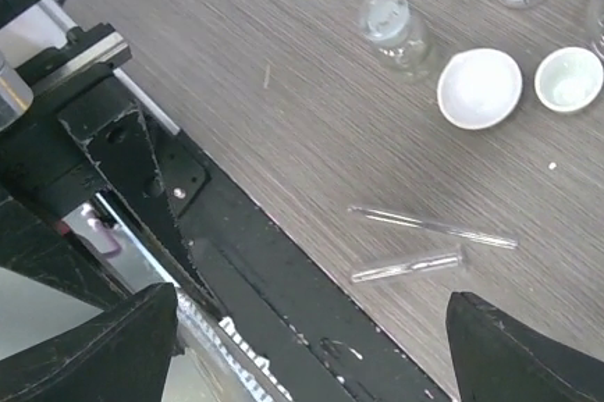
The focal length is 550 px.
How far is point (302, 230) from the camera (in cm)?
50.9
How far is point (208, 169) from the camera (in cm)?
56.1
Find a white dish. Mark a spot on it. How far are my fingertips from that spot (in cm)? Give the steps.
Where the fingertips would meet: at (309, 297), depth ~ 14.9 cm
White dish: at (479, 85), depth ~ 43.3 cm
Forward = object depth - fingertip depth = 43.3 - 14.9 = 28.4 cm
Right of the fingertips ~ 13.0 cm
Down from the fingertips ~ -13.5 cm
Total distance = sqrt(forward**2 + right**2 + down**2) = sqrt(28.4**2 + 13.0**2 + (-13.5)**2) = 34.0 cm
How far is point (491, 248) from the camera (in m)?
0.43
